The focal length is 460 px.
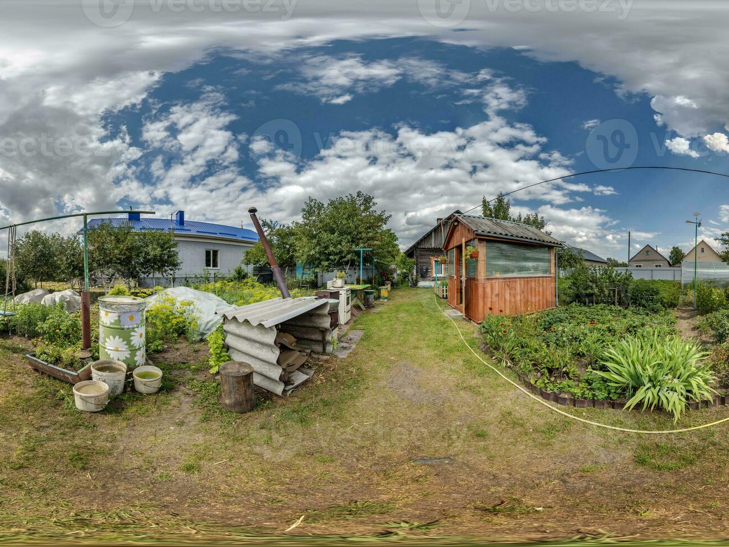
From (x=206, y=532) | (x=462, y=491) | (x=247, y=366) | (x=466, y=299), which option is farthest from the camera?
(x=466, y=299)

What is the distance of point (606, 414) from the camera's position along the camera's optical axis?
19.7 feet

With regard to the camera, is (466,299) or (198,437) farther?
(466,299)

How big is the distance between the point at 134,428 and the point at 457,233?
1028 cm

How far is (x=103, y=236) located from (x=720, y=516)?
20.9 m

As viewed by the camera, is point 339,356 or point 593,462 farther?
point 339,356

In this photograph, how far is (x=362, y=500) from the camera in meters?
4.33

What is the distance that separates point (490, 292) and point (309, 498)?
8988 millimetres

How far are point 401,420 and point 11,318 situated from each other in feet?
29.6

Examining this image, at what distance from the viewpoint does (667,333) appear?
936 centimetres

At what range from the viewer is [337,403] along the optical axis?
7.26 metres

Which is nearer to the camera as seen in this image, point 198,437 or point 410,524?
point 410,524

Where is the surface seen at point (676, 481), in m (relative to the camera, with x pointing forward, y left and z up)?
(4.40, -3.19, -2.13)

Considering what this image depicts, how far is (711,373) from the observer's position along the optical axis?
6669 millimetres

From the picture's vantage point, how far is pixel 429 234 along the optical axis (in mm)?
35629

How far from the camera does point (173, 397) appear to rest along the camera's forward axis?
24.3 feet

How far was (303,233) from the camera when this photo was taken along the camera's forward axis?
23378mm

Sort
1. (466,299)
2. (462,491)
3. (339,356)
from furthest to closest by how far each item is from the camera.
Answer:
(466,299), (339,356), (462,491)

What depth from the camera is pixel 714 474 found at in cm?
452

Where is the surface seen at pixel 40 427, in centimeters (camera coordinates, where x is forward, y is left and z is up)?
(639, 423, -203)

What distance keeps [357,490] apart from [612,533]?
2806 mm

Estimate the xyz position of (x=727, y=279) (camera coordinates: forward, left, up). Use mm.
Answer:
(16218, -13812, -254)

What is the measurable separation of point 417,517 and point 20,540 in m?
2.66
